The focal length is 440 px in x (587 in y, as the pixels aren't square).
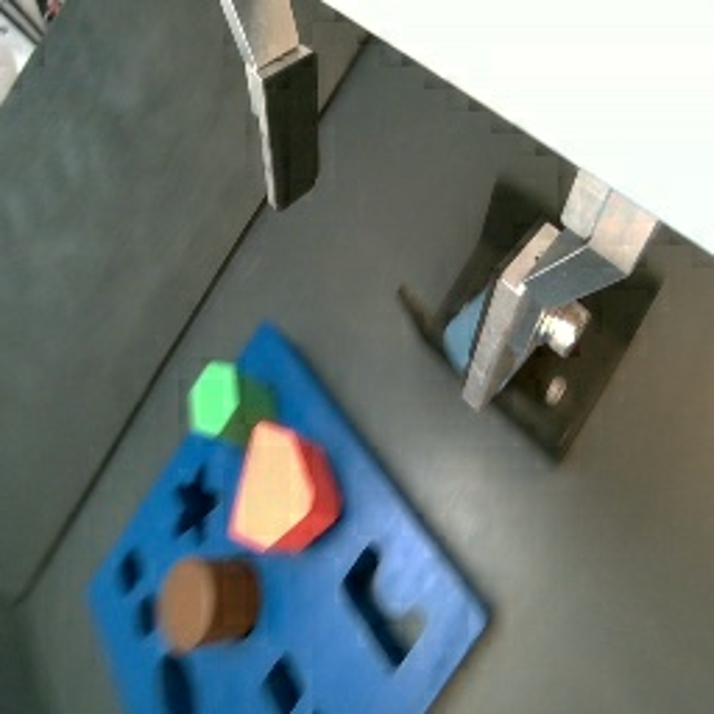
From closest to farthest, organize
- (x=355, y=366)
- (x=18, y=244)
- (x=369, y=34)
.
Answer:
(x=355, y=366)
(x=18, y=244)
(x=369, y=34)

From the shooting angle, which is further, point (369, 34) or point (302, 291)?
point (369, 34)

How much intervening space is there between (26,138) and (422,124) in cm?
35.4

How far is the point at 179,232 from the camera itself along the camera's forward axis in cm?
43.1

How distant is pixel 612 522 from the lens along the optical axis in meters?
0.276

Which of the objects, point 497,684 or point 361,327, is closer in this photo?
point 497,684

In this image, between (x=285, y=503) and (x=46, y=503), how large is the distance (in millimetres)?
335

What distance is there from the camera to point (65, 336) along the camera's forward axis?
41.9cm

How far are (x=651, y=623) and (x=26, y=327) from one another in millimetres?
526

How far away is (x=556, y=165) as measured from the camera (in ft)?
1.130

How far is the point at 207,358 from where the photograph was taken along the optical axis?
0.435m

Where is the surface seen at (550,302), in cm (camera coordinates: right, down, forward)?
(4.7, -1.0, 10.1)

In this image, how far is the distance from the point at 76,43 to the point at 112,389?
9.42 inches

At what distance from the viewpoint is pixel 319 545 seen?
11.58 inches

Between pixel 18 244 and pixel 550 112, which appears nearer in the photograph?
pixel 550 112

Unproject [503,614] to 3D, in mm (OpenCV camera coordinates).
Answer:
(102, 127, 287)

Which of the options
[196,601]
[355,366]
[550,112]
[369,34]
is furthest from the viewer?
[369,34]

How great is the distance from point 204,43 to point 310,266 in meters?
0.186

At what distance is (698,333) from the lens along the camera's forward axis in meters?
0.281

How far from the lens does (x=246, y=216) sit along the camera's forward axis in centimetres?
44.4

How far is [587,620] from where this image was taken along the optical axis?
269 mm

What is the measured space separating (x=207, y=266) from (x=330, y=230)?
13.1cm

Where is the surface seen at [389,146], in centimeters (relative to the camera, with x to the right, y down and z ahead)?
(3.8, -15.1, 41.0)
